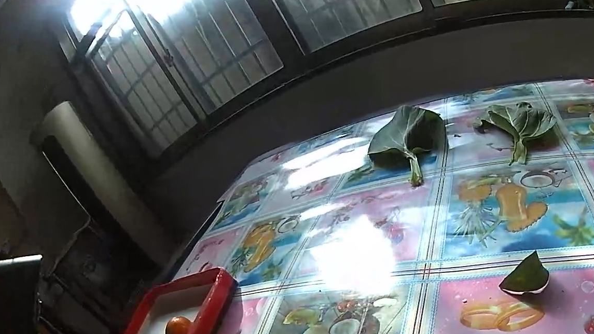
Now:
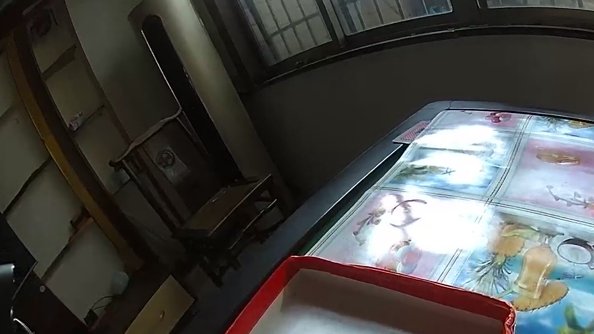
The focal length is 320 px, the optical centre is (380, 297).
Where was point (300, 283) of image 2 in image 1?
[160, 304]
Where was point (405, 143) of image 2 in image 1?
[223, 200]
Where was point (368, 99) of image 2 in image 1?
[236, 166]
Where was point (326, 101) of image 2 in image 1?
[205, 178]
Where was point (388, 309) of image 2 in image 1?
[189, 300]
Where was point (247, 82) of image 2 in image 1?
[139, 178]
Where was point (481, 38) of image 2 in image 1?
[307, 82]
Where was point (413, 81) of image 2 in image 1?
[266, 139]
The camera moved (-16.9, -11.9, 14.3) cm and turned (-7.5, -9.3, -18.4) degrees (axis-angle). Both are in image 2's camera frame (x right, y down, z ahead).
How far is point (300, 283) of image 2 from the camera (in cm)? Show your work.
In image 1: (160, 304)
Lens distortion: too large to triangulate
Depth by eye ≈ 27.5 cm
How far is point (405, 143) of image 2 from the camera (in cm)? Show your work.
In image 1: (223, 200)
Lens distortion: too large to triangulate
Depth by eye ≈ 41.7 cm
